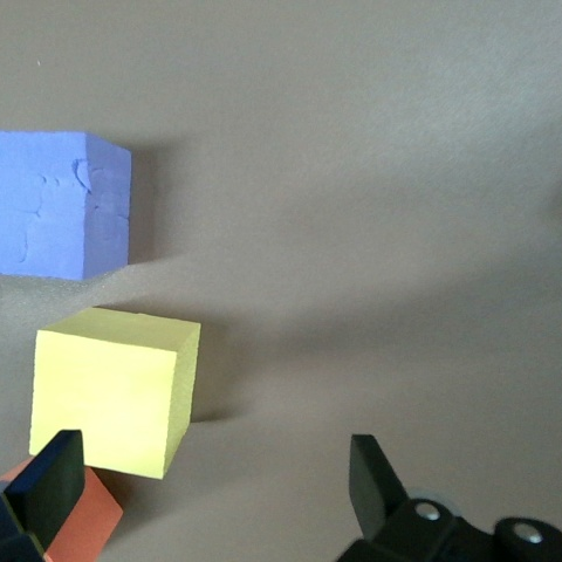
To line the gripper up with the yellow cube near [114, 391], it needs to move 4.8 centimetres left.
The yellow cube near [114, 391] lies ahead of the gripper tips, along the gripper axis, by 3.7 centimetres.
